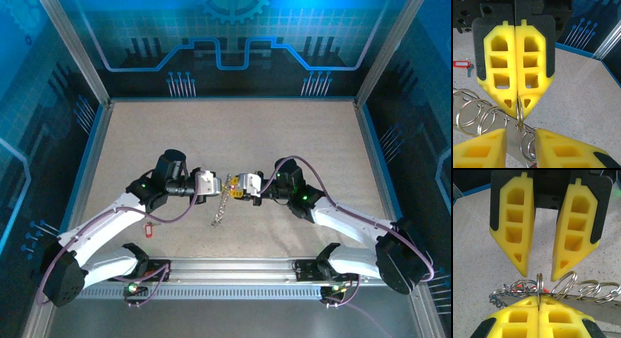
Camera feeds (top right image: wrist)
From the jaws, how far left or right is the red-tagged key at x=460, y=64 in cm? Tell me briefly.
That's 15.5 cm to the left.
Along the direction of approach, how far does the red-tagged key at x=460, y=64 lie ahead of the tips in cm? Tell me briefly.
About 30.8 cm along the axis.
